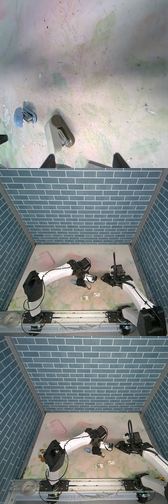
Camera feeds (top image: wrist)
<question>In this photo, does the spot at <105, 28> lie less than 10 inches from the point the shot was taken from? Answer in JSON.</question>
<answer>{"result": true}</answer>
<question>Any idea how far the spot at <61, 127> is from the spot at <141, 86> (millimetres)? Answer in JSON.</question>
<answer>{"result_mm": 162}</answer>
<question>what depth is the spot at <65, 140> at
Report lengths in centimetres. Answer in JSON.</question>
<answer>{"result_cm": 21.4}</answer>
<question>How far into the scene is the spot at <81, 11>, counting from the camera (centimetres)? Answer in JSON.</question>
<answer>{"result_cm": 19.2}</answer>
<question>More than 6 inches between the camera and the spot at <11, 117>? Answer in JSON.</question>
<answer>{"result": true}</answer>
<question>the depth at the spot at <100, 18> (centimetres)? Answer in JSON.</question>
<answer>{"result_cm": 17.5}</answer>
